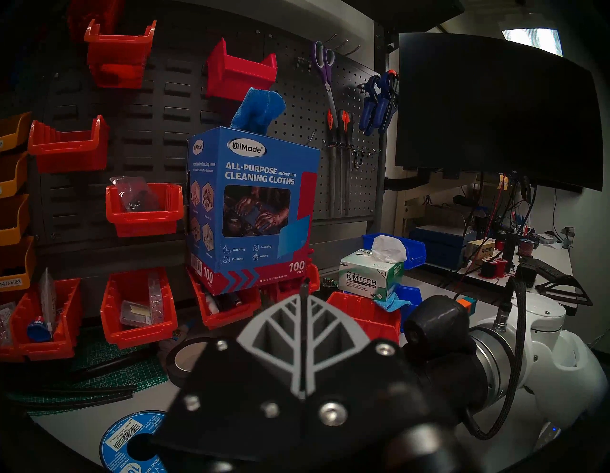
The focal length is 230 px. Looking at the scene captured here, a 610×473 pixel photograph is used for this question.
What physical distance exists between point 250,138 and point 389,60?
0.776 metres

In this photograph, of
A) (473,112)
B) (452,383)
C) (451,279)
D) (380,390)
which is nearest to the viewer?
(380,390)

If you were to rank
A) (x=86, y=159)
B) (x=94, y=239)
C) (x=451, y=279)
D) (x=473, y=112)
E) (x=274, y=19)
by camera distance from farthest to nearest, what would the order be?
(x=451, y=279)
(x=274, y=19)
(x=473, y=112)
(x=94, y=239)
(x=86, y=159)

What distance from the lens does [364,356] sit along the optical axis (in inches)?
2.67

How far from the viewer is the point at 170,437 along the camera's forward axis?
0.149 ft

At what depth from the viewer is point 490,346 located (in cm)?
18.2

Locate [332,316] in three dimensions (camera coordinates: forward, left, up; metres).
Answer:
(0.095, -0.012, -0.033)

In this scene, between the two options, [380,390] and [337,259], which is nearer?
[380,390]

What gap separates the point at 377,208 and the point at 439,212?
46.1cm

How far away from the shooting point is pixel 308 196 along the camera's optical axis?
0.406 meters

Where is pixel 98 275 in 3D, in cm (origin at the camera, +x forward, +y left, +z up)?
(38.1, 38.8, -7.2)

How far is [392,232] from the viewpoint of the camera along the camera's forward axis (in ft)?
3.772

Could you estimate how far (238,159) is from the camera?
30.7cm

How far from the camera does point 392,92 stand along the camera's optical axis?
2.032 feet

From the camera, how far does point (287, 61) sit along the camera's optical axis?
54.1 cm

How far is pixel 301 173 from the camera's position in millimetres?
383

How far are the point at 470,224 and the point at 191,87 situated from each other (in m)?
1.216

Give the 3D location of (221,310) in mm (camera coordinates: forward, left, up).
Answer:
(382, 139, -123)

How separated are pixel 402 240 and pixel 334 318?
743 mm

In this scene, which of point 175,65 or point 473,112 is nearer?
point 175,65

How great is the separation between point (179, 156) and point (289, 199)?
26.3 centimetres

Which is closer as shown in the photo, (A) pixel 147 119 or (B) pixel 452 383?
(B) pixel 452 383

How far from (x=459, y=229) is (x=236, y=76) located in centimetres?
102.8
